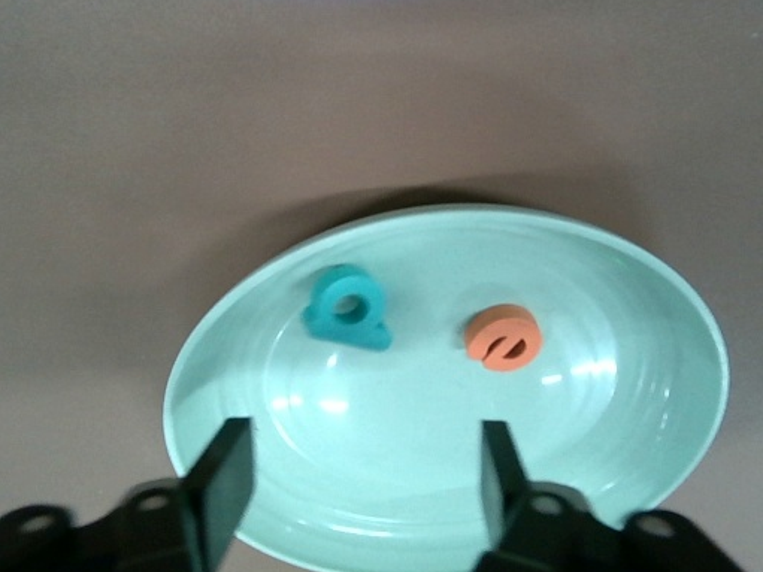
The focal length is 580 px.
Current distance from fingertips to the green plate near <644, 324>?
10 centimetres

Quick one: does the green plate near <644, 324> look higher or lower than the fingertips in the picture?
higher

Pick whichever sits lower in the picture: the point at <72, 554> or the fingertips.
the point at <72, 554>

